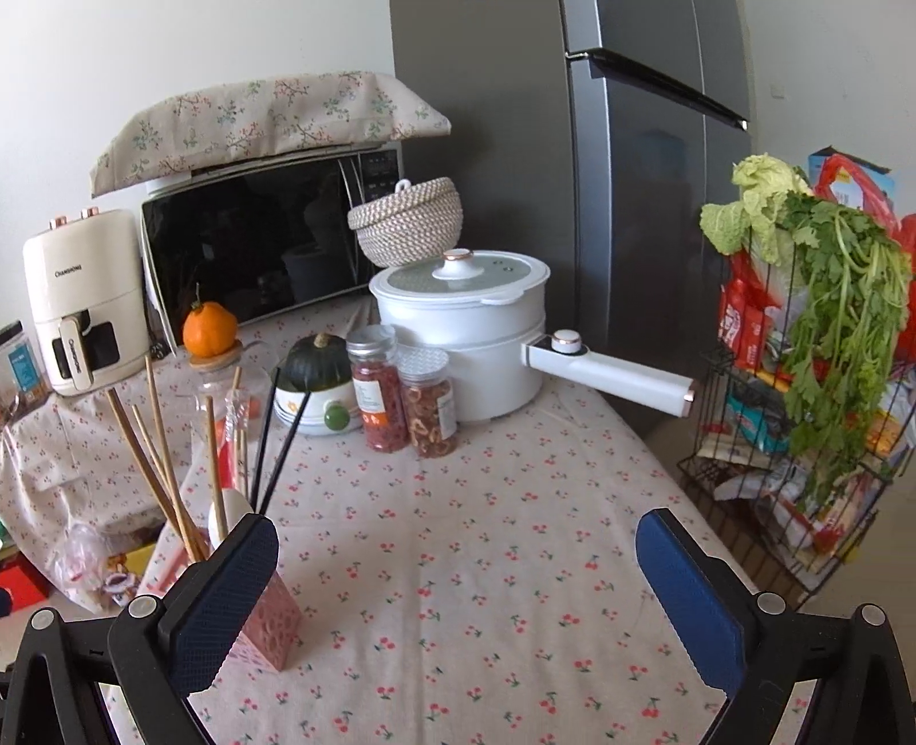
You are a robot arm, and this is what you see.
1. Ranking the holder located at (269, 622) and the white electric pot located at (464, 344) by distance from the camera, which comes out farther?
The white electric pot
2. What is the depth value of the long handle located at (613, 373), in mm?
451 mm
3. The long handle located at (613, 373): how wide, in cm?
4.2 cm
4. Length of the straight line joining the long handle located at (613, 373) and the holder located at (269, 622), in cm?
42.0 cm
